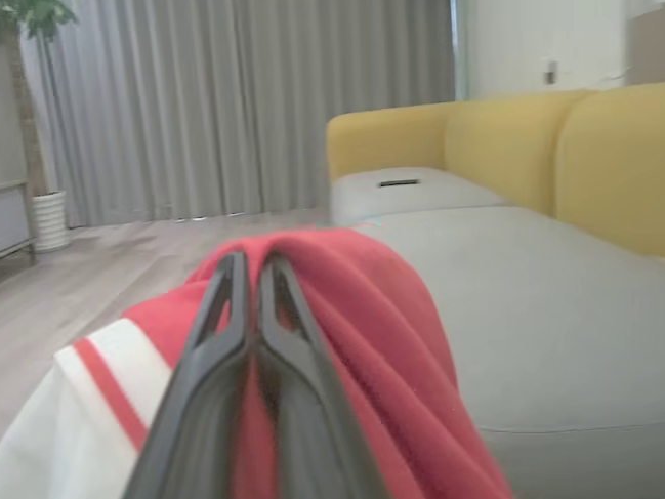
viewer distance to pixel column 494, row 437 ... 58.3 cm
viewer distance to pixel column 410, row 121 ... 275.6 cm
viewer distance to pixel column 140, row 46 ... 335.7 cm
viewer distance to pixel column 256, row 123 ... 355.5 cm
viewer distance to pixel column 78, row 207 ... 359.9 cm
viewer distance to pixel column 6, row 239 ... 236.1 cm
